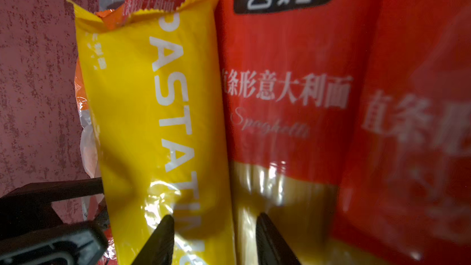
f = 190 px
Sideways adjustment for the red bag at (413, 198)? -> Looks like 56 mm to the right.
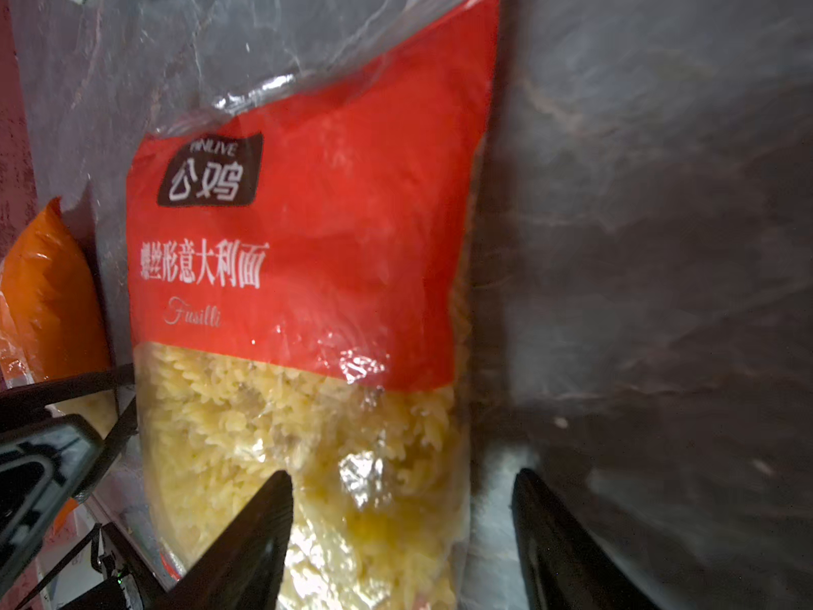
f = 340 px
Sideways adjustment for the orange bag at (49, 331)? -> Looks like 294 mm to the left.
